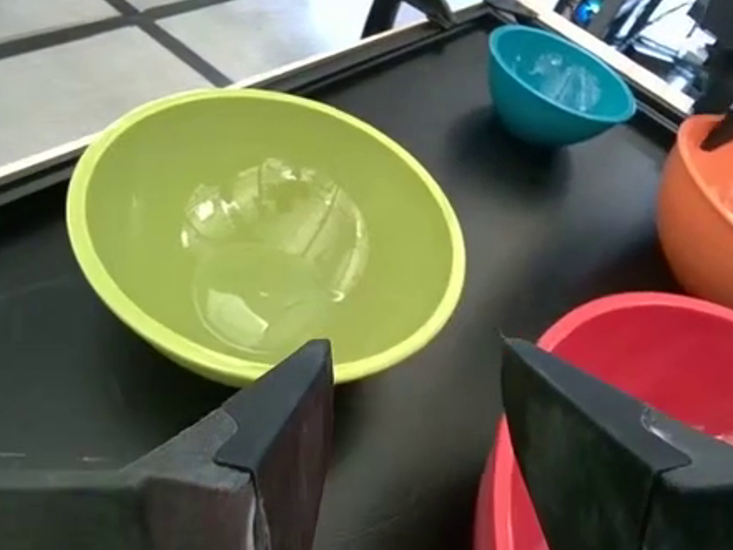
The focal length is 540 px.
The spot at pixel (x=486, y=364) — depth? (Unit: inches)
About 13.9in.
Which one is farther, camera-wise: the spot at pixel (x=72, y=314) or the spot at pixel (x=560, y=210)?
The spot at pixel (x=560, y=210).
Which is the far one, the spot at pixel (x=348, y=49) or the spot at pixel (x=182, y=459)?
The spot at pixel (x=348, y=49).
